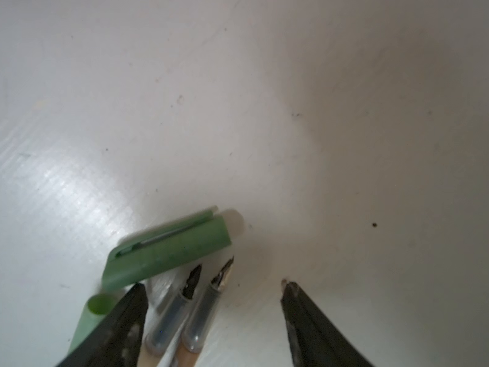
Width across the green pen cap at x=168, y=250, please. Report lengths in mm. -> approx. 19 millimetres
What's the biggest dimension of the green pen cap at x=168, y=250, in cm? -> approx. 5.8 centimetres
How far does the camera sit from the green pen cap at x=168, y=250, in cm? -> approx. 9.0 centimetres
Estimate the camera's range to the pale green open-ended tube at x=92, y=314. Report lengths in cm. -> approx. 8.9 centimetres
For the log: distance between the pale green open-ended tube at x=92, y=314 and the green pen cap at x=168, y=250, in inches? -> approx. 1.7 inches
